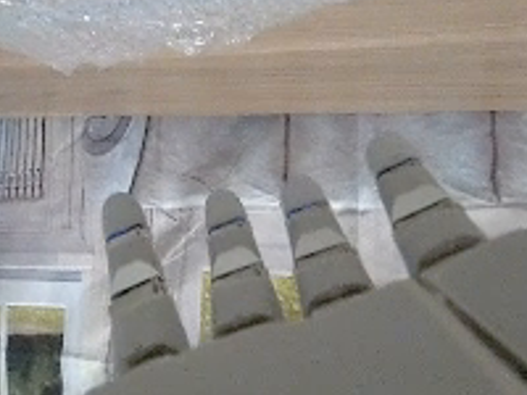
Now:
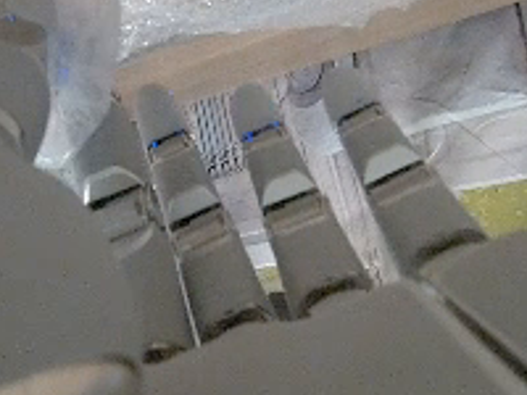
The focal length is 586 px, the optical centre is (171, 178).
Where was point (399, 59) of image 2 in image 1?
[185, 134]
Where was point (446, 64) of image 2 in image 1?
[221, 152]
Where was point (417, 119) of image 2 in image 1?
[187, 195]
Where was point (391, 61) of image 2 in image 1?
[177, 135]
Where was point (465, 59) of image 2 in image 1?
[237, 152]
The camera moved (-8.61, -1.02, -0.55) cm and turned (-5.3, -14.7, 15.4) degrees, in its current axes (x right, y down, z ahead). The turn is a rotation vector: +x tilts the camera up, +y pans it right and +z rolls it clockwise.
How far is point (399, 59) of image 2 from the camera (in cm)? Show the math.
In image 1: (185, 134)
Lens distortion: small, but non-square pixels can throw off triangulation
Depth ~ 62.7 cm
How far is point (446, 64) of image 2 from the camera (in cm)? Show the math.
In image 1: (221, 152)
Lens distortion: small, but non-square pixels can throw off triangulation
Depth ~ 59.4 cm
